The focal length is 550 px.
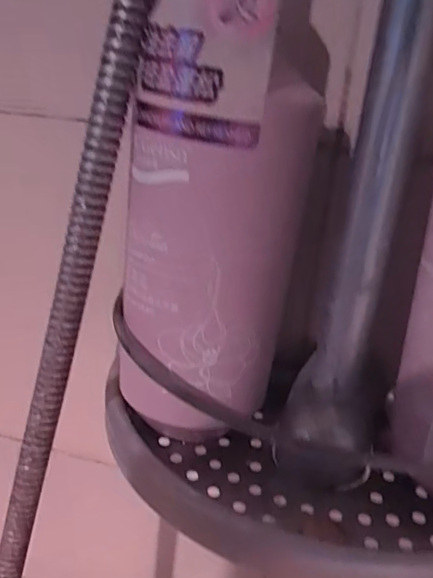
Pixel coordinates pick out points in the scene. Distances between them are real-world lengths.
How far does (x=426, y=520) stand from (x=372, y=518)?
2.6 cm

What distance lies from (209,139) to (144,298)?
7.5 cm

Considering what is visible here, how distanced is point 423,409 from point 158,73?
0.571 feet

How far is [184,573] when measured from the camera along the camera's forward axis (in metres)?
0.446

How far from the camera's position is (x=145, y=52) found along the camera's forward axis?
0.221 meters

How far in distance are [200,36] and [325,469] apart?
0.196m

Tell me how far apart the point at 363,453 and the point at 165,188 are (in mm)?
160

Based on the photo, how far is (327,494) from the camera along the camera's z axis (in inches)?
10.04

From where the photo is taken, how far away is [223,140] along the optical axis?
0.214 m

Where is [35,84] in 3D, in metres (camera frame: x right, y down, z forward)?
(-0.113, -0.123, 0.365)

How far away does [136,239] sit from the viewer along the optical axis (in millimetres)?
243

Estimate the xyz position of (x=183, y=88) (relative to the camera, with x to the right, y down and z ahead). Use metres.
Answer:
(-0.012, -0.070, 0.212)

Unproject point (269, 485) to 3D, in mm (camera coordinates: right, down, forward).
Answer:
(26, 98, 259)

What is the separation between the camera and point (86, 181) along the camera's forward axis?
233mm

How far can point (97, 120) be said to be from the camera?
8.89 inches

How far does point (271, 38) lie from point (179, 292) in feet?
0.328

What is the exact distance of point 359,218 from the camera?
0.239 m

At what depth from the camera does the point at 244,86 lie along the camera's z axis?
0.208 meters
